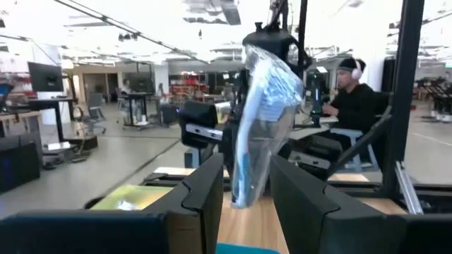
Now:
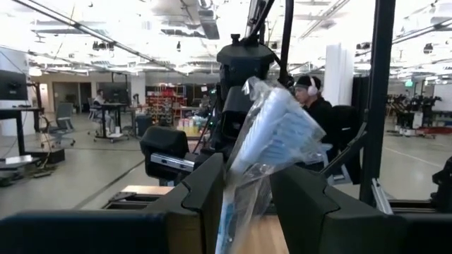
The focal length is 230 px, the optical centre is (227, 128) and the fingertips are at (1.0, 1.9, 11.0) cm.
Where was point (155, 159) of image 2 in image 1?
[190, 128]
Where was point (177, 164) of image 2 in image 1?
[209, 133]
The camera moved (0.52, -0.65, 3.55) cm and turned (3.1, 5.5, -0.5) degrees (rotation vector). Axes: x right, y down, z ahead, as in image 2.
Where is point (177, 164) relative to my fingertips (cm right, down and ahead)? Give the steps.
Match in image 1: (209, 133)
Lens distortion: small, but there's too little parallax to triangulate reliably
Estimated depth ≈ 23.9 cm
Right of the camera = (x - centre x) · depth / focal length = (177 - 227) · 23.9 / 230 = -5.2 cm
Down from the camera = (y - centre y) · depth / focal length = (164 - 128) · 23.9 / 230 = 3.7 cm
From the fingertips = (right, down, depth) - fingertips = (-5.2, 3.7, 23.9) - (1.0, 1.9, 11.0) = (-6.2, 1.8, 12.9) cm
Between the fingers? no
